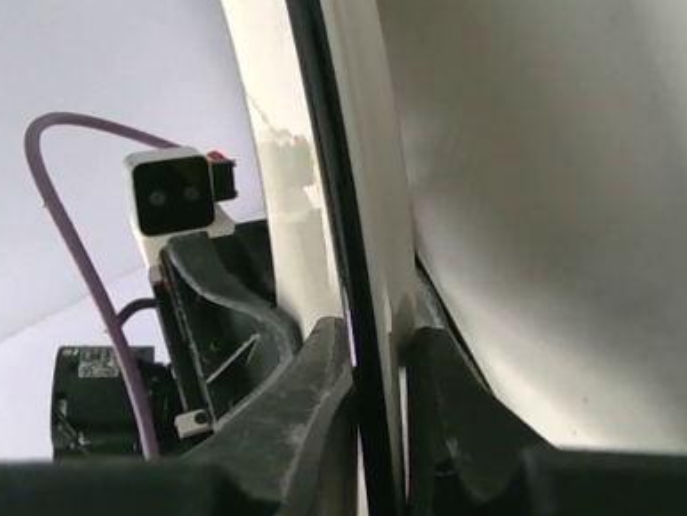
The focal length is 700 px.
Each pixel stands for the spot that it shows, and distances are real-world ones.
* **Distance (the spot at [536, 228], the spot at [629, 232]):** 3.6 centimetres.
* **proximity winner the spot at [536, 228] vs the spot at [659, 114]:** The spot at [659, 114].
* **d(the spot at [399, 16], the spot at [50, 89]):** 54.2 centimetres.
